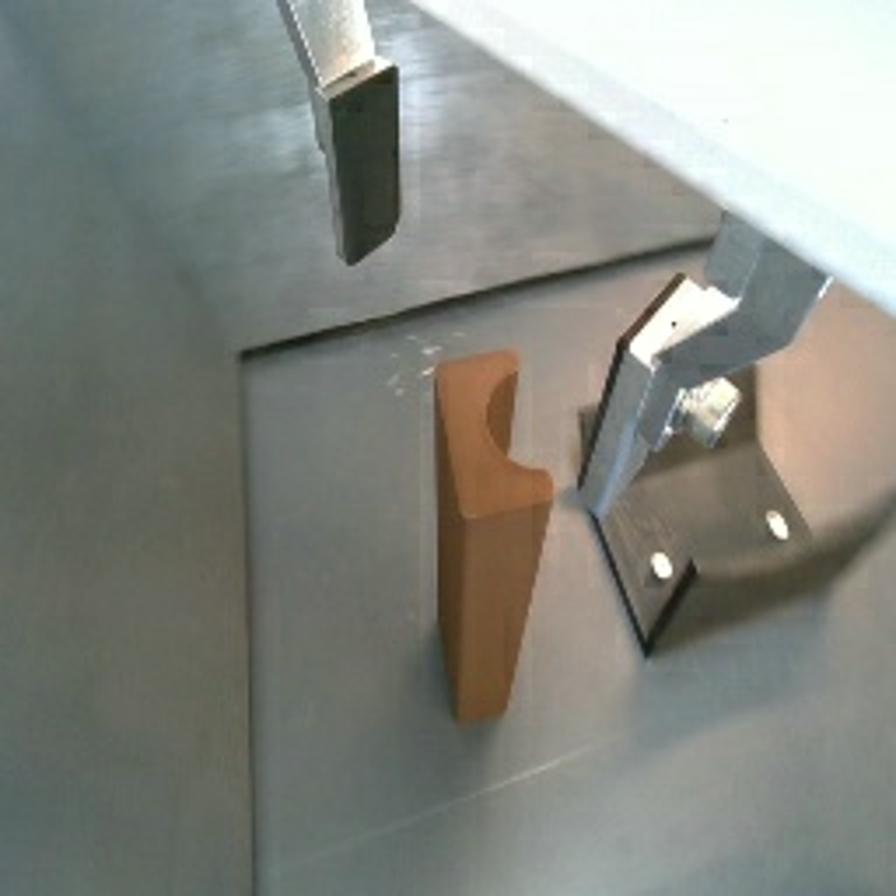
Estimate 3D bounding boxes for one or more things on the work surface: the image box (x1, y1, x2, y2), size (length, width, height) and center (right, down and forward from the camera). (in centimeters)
- orange wooden block: [434, 350, 553, 721], [4.8, 3.1, 15.0], [1.2, 4.3, 23.2] cm

